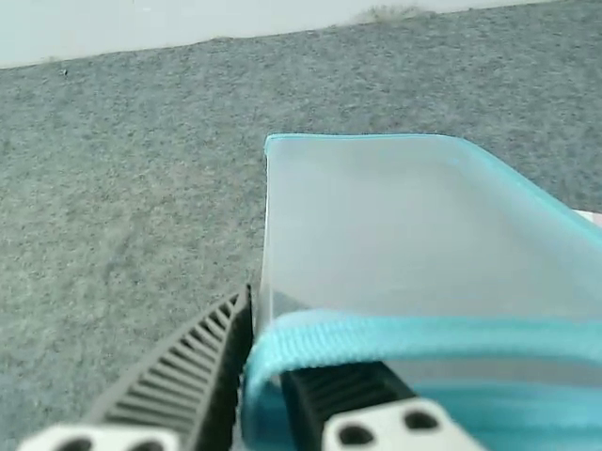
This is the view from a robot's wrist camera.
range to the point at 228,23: 0.377 metres
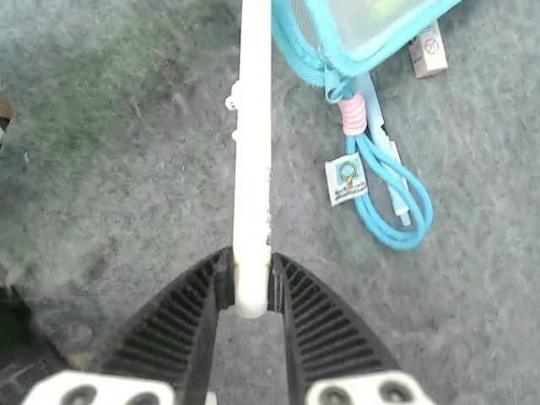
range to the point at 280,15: 0.194 metres
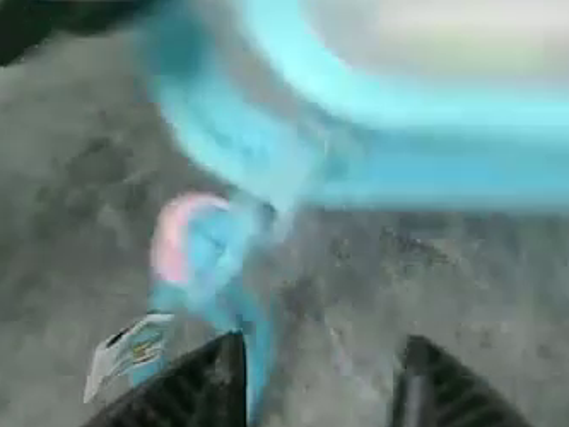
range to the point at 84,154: 0.256 metres
